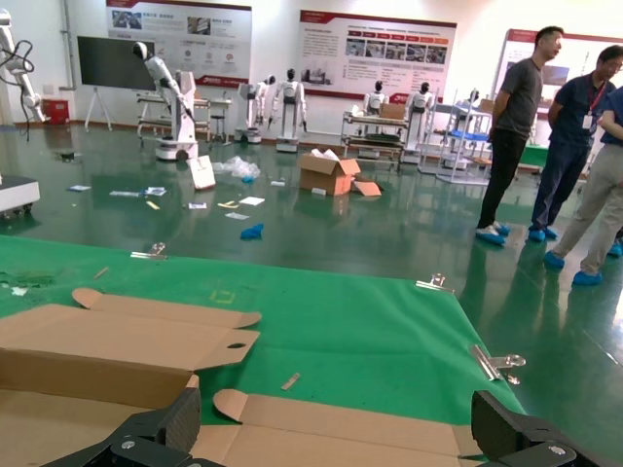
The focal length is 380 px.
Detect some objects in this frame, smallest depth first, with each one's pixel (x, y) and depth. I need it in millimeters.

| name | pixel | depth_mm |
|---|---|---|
| flattened cardboard box | [273, 432] | 404 |
| flattened cardboard box | [70, 377] | 420 |
| metal binder clip | [494, 368] | 536 |
| metal binder clip | [155, 253] | 809 |
| blue shoe cover | [581, 278] | 2709 |
| white humanoid robot | [18, 194] | 2729 |
| blue shoe cover | [550, 259] | 3037 |
| blue shoe cover | [538, 236] | 3439 |
| white humanoid robot | [178, 94] | 4865 |
| clear plastic bag | [237, 166] | 5033 |
| red and white poster | [578, 54] | 5217 |
| white humanoid robot | [419, 104] | 5736 |
| red and white poster | [344, 55] | 5916 |
| white humanoid robot | [373, 101] | 5993 |
| red and white poster | [211, 42] | 6119 |
| white humanoid robot | [293, 91] | 6176 |
| black display screen | [103, 61] | 6237 |
| white humanoid robot | [254, 96] | 6249 |
| red box | [56, 111] | 6419 |

